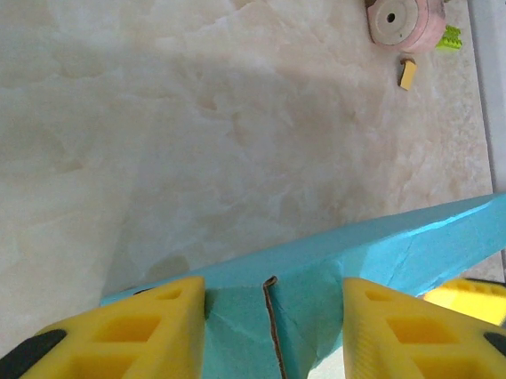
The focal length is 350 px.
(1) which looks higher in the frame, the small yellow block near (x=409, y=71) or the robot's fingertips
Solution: The small yellow block near (x=409, y=71).
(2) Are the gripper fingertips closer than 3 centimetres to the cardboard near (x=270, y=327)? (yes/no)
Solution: Yes.
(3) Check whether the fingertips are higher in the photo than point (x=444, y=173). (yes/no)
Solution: No.
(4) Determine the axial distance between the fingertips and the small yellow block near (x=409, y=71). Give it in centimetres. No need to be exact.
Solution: 33 centimetres.
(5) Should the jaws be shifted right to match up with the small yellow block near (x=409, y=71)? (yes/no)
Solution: Yes.
